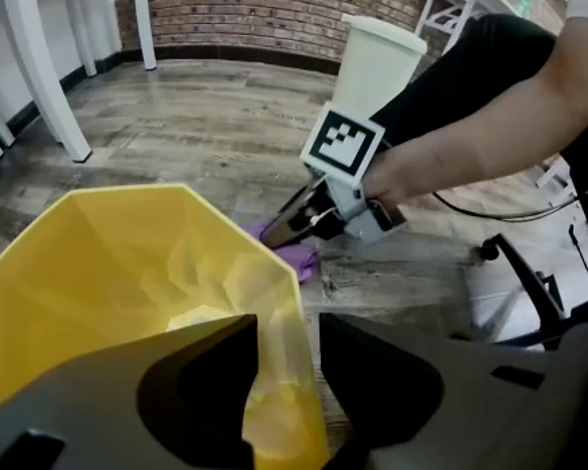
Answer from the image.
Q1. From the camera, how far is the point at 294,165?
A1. 22.6 inches

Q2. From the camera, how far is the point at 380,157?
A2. 8.2 inches

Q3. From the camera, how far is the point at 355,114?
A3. 6.7 inches

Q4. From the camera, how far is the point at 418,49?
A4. 17.9 inches

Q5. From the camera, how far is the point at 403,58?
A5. 20.1 inches

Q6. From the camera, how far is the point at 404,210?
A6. 22.2 inches

